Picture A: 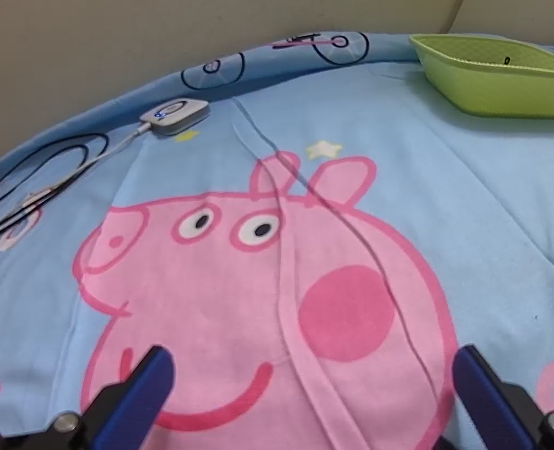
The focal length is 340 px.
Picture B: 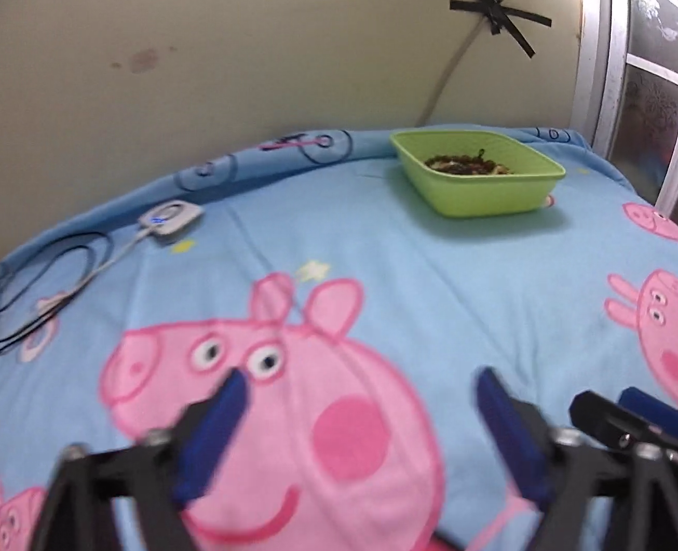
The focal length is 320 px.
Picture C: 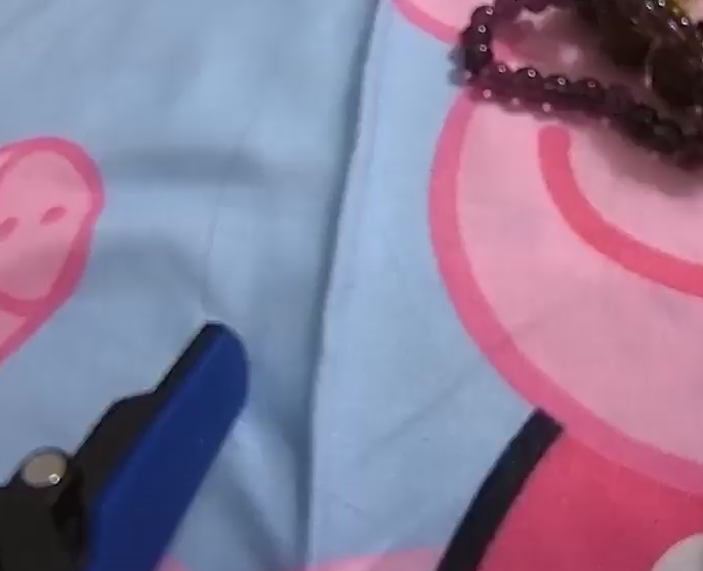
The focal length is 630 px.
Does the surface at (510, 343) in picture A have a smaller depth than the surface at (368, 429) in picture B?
yep
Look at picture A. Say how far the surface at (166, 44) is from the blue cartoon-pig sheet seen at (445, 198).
38.2 centimetres
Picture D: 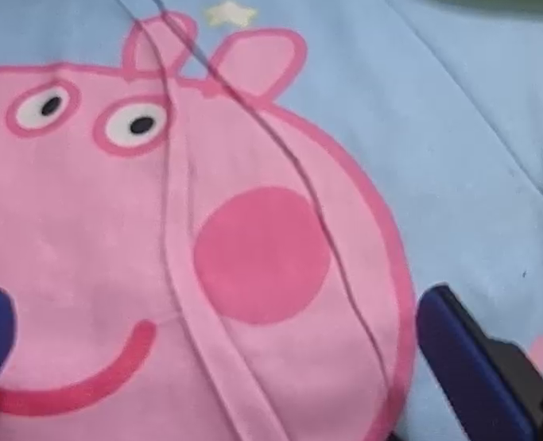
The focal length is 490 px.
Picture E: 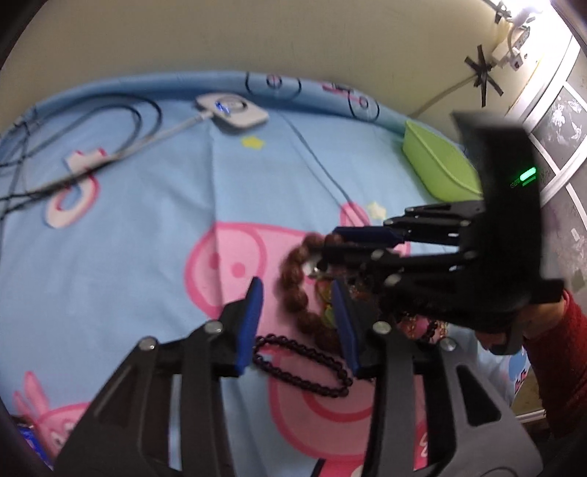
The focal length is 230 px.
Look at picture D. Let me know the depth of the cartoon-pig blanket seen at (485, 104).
19.7 centimetres
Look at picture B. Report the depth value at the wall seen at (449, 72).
39.7 centimetres
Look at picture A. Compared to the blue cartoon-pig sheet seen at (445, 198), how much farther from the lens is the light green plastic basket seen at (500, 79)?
3.7 centimetres
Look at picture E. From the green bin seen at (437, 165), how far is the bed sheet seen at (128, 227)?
37.4 centimetres
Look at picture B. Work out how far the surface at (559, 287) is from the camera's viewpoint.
21.8 centimetres
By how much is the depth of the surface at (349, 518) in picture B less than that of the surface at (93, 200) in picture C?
3.2 centimetres
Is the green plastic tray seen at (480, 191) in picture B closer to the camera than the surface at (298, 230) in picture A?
nope
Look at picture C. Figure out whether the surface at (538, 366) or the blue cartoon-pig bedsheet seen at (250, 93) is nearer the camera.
the surface at (538, 366)
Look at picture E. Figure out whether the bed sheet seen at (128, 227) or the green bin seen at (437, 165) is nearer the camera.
the bed sheet
